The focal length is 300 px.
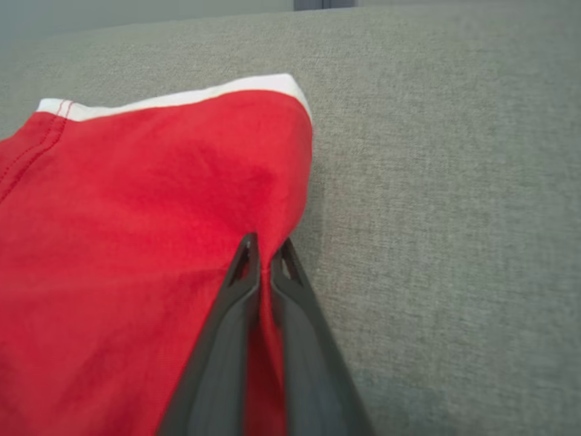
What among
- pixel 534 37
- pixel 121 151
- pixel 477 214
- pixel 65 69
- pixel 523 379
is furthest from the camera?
pixel 65 69

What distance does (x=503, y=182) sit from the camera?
13.7 cm

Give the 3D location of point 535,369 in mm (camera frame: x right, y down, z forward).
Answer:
(81, 50, 105)

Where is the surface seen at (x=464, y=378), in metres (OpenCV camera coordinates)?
(0.058, 0.054, 0.106)

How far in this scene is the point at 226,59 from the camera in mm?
207

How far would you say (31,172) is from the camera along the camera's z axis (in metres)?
0.163

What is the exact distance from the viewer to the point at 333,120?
0.164 meters

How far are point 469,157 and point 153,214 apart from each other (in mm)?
148

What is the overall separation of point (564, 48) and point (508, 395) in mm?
190

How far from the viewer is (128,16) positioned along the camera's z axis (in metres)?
0.557

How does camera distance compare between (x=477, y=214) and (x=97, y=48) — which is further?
(x=97, y=48)

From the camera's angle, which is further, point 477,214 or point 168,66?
point 168,66

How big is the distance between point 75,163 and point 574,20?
316 mm

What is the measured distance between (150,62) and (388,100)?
179 millimetres

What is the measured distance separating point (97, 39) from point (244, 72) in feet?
0.596

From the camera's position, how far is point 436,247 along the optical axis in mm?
126

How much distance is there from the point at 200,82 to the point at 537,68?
0.196 meters

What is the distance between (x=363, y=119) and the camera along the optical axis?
0.162m

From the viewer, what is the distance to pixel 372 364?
4.33 inches

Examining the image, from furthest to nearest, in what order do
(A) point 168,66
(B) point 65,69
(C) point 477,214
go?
(B) point 65,69
(A) point 168,66
(C) point 477,214

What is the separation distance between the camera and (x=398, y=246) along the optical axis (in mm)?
128

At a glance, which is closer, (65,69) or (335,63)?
(335,63)

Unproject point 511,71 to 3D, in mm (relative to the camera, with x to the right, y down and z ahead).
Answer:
(119, -79, 170)
